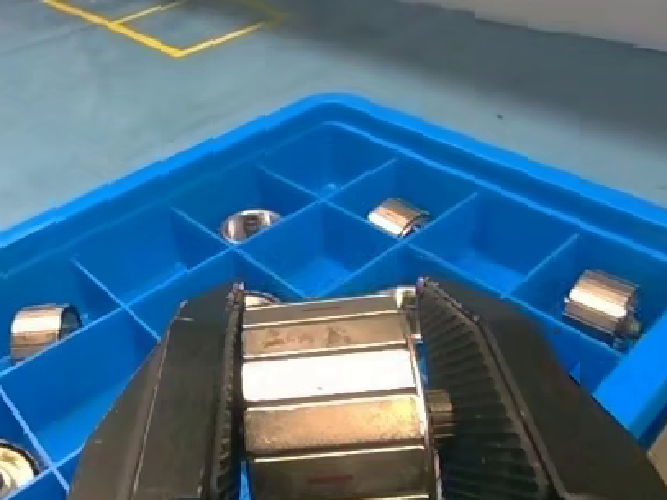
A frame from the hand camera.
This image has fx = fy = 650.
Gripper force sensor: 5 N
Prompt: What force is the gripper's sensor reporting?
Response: The gripper force sensor reports 5 N.

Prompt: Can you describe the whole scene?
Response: A blue plastic bin split into square compartments fills much of the view, with shiny metal parts in some compartments and others empty. In the foreground, two dark gripper fingers hold a ribbed metal cylinder. Behind the bin is a grey-blue floor with yellow lines marked on it.

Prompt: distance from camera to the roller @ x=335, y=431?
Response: Approximately 7.7 centimeters.

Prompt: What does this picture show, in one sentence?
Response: A dark two-fingered gripper holds a shiny ribbed metal cylinder above a blue divided bin containing similar metal parts.

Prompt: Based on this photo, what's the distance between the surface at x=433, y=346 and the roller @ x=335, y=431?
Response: Approximately 2.2 centimeters.

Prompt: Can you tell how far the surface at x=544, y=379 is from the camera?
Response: Approximately 7.3 centimeters.

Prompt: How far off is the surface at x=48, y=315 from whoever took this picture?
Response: Approximately 25.3 centimeters.

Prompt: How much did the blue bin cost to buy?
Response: I can't tell the bin's price from a photo.

